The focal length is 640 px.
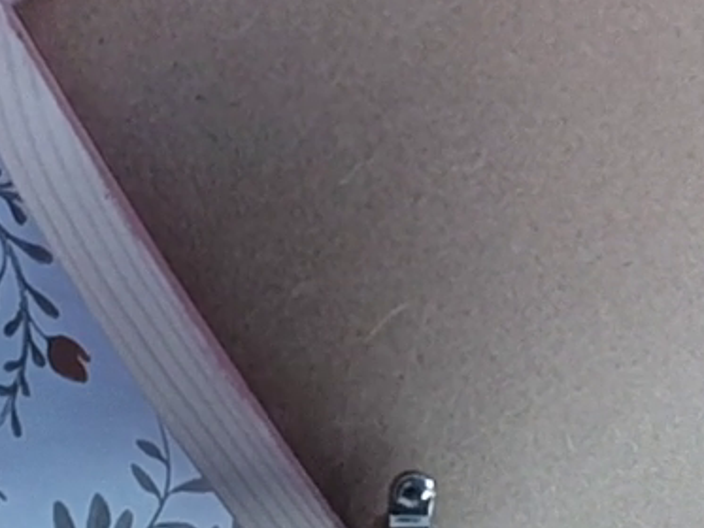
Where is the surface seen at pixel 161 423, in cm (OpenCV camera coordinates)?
(-3.7, 3.2, 12.0)

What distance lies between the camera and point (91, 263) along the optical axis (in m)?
0.11

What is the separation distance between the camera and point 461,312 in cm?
11.8

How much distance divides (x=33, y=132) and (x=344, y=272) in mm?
64

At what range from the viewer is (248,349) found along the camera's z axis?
4.58 inches

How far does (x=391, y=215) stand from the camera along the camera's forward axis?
116 millimetres

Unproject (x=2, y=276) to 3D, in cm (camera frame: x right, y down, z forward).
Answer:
(-6.9, 0.2, 11.5)

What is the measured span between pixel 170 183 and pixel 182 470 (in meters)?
0.06

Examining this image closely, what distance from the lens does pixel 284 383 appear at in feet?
0.38

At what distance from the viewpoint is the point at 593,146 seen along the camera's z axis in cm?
11.8

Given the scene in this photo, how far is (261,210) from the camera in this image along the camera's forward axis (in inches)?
4.51

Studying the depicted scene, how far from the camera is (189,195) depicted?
0.11 m

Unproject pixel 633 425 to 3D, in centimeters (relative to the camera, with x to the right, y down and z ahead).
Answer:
(5.9, 3.3, 12.3)

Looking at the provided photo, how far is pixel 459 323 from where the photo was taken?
0.12m

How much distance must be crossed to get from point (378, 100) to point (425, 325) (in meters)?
0.04

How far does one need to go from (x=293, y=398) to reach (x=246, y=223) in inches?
1.32

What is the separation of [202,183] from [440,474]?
72 millimetres

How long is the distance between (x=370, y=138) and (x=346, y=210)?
0.01 metres
